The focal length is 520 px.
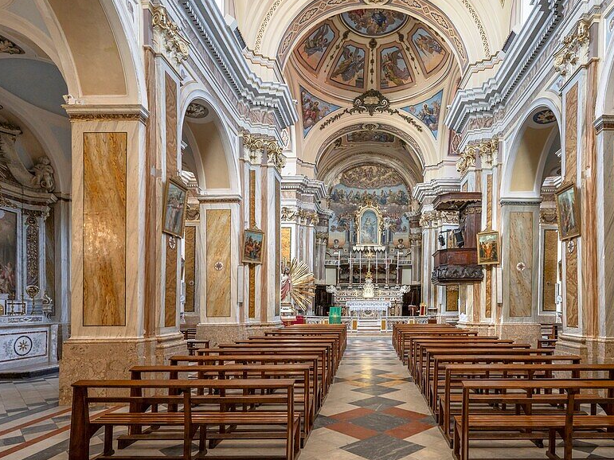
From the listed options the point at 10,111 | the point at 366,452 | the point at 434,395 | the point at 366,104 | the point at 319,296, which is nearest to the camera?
the point at 366,452

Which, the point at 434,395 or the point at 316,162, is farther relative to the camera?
the point at 316,162

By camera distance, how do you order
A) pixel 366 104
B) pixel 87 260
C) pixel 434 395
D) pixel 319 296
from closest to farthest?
pixel 434 395 → pixel 87 260 → pixel 366 104 → pixel 319 296

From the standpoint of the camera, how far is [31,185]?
39.2 feet

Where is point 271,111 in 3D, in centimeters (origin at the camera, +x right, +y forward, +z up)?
(-92, 1427, 323)

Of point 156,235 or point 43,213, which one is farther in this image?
point 43,213

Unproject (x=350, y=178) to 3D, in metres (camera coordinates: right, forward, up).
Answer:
(2.84, 33.88, 3.35)

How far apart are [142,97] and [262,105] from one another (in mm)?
6993

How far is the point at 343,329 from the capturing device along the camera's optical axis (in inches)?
496

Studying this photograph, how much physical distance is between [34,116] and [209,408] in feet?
25.4

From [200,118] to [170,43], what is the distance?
323 cm

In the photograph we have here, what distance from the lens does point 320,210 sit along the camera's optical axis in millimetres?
30309

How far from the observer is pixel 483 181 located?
13181 mm

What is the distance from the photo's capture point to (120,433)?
523cm

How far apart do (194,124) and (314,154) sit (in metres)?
14.3

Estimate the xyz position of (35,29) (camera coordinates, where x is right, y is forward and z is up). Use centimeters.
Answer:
(-350, 713, 262)

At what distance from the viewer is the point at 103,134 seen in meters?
7.06

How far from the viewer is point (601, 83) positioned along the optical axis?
6.76 m

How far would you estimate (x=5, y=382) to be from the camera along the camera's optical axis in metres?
9.01

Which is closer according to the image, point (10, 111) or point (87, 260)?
point (87, 260)

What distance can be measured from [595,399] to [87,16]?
6.83 meters

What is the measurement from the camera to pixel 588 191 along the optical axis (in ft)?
22.7

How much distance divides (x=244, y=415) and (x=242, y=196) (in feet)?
29.6
